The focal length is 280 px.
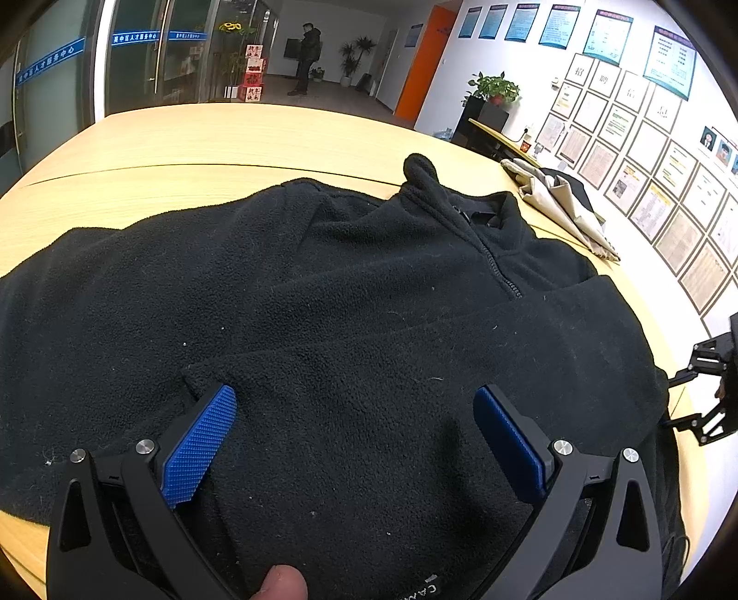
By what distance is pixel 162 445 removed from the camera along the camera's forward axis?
6.2 cm

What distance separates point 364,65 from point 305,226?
6.951 meters

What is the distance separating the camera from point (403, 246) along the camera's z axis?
21.3 cm

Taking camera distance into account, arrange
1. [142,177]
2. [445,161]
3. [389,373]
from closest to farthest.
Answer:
[389,373] < [142,177] < [445,161]

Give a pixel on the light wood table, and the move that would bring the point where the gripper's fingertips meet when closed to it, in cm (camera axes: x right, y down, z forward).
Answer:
(193, 139), offset (-24.5, -28.2, 18.1)

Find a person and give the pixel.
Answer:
[307,57]

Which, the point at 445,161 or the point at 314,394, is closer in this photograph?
the point at 314,394

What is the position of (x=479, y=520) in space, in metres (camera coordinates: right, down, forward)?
(0.057, 0.102, 0.097)

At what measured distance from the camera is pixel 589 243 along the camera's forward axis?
483 mm

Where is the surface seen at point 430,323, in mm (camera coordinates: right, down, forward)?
(43, 10, 168)

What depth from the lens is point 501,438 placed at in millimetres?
86

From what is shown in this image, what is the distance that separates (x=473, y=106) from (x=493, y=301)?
2.934 metres

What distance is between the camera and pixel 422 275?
19.4 cm

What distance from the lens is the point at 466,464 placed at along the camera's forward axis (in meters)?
0.116

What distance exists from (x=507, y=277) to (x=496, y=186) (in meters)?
0.376

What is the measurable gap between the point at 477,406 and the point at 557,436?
0.090 m

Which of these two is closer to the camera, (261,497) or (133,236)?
(261,497)

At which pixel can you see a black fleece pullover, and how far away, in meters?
[350,296], 0.165 meters

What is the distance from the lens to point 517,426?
0.079 m

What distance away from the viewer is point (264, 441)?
0.353 feet
